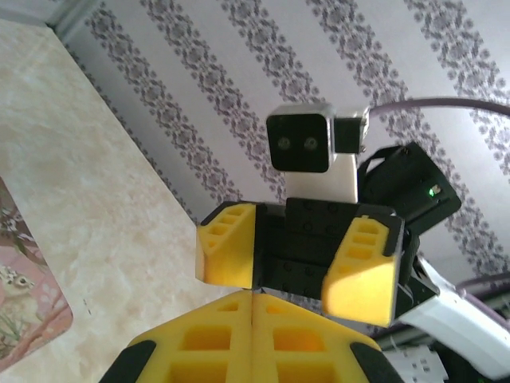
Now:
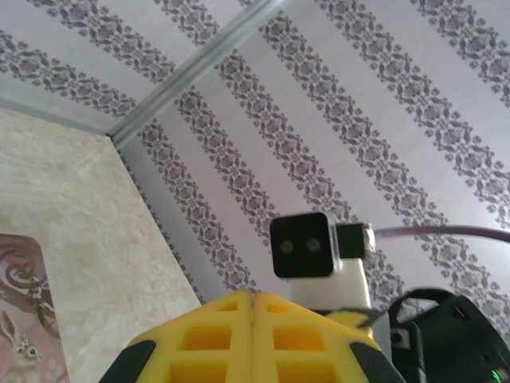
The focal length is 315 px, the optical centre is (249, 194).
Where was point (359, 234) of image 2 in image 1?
moved
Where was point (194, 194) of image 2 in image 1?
[161, 94]
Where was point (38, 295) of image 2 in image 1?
[13, 228]
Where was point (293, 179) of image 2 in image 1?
[268, 74]
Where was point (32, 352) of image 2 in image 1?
[22, 281]
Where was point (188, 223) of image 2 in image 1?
[159, 127]
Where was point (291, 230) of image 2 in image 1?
moved
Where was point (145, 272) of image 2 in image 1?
[121, 183]
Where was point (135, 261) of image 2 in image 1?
[109, 172]
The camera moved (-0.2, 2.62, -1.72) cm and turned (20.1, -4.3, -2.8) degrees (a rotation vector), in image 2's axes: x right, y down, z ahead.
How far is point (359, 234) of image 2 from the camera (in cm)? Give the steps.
Same point in image 1: it moved, so can't triangulate
Estimated depth ≈ 19.4 cm
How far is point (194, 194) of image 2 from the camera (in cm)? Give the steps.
Same point in image 1: (161, 94)
Lens distortion: small
Without the rotation = (161, 94) rotated by (-20.1, 4.3, 2.8) degrees = (192, 205)
Shift in y = 205 − 194 = 11 px
Pixels from centre = 205 − 194 = 11 px
Depth = (focal length × move down − pixels from centre × move ahead) / shift = (315 × 2.62 − 11 × (-1.72)) / 11 = (825.3 − (-18.92)) / 11 = 844.22 / 11 = 76.7 cm
